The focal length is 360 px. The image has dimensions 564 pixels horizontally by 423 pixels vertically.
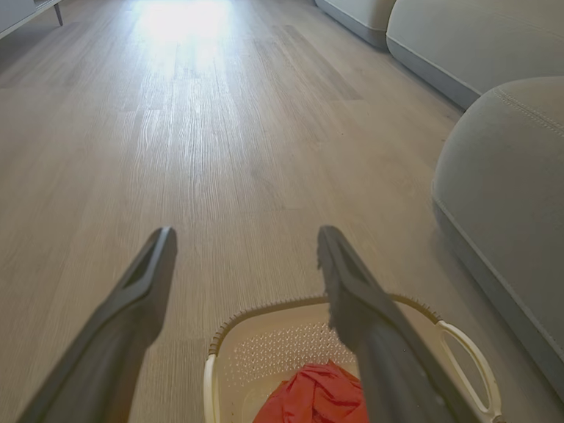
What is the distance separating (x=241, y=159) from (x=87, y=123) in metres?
0.578

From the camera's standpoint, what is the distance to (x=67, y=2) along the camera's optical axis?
2734mm

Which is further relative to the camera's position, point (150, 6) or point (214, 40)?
point (150, 6)

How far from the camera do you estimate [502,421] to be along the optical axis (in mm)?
371

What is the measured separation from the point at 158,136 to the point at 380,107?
30.90 inches

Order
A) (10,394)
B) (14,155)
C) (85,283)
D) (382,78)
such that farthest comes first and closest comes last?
1. (382,78)
2. (14,155)
3. (85,283)
4. (10,394)

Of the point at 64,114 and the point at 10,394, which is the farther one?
the point at 64,114

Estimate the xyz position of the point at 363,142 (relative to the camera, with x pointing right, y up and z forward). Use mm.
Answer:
(248, 210, 1118)

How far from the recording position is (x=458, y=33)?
1.213m

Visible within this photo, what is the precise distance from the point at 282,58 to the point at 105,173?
1.110 meters

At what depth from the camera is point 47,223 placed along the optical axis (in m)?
0.791

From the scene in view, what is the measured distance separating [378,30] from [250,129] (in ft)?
3.395

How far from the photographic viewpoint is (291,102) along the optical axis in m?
1.322

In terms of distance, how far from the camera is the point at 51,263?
0.705 meters

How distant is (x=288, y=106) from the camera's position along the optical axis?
1301 mm

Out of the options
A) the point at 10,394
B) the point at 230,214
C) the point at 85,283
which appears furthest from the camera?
the point at 230,214

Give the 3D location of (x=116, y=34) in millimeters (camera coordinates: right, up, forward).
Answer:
(-979, 1049, 2015)

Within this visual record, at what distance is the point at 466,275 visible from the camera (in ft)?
2.407

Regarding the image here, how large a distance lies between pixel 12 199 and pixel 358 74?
1367 millimetres

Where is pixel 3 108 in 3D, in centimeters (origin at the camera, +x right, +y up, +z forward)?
(-104.0, 38.4, 124.5)

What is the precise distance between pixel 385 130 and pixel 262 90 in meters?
0.512

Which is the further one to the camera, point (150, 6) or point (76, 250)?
point (150, 6)

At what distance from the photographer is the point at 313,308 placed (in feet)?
1.589
